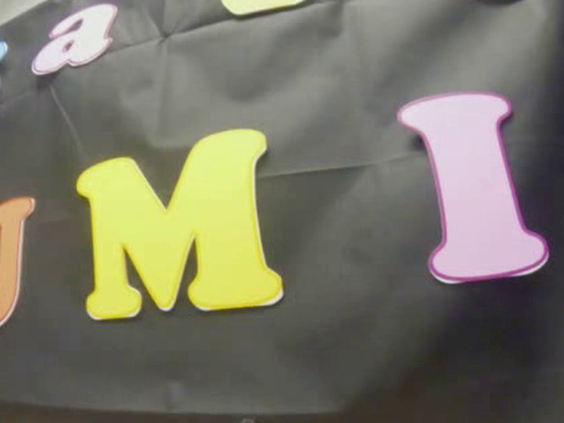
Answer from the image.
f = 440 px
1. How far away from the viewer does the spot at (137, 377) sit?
That's 62.1 cm.
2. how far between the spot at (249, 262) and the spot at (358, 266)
Around 15.4 cm, point to point.
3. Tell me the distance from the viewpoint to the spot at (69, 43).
It's 88.3 cm away.
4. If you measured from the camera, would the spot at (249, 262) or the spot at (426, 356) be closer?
The spot at (426, 356), by the look of it.
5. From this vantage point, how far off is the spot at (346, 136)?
Estimated at 63.0 cm.
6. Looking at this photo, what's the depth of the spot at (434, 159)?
57.0 cm from the camera.
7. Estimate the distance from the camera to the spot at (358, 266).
It's 56.7 cm away.
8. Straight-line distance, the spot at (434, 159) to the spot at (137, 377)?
Somewhere around 56.9 cm.
